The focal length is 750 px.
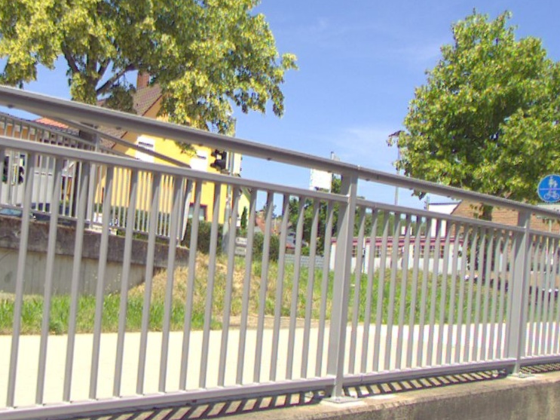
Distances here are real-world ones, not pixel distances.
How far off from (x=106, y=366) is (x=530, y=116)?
19.0m

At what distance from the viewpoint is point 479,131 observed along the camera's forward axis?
2461cm

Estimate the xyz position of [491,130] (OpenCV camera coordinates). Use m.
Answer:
(6.05, -2.20, 24.51)

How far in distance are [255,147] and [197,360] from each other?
2.60 metres

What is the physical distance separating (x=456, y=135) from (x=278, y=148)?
21604mm

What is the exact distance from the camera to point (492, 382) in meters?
5.49

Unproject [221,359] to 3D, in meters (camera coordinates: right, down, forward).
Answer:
(-0.48, 1.16, 5.99)

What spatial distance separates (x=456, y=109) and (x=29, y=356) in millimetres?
20972

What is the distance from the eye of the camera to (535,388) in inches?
235

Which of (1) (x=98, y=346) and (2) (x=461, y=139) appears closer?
(1) (x=98, y=346)

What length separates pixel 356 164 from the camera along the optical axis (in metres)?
4.39

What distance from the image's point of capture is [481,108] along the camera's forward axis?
23.6m

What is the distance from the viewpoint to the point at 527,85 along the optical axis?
22844mm

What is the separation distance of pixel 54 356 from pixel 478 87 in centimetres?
2088

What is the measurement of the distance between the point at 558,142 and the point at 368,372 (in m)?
18.7

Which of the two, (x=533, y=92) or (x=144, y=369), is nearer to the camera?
(x=144, y=369)

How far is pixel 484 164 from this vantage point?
22545 millimetres

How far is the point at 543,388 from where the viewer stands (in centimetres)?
612

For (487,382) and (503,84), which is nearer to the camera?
(487,382)

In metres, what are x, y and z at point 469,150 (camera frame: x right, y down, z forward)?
(5.40, -1.64, 24.29)

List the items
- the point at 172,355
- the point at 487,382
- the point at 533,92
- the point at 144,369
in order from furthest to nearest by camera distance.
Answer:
the point at 533,92 > the point at 172,355 > the point at 487,382 > the point at 144,369

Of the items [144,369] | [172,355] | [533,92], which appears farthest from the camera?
[533,92]

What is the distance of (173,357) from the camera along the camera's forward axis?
19.4 feet
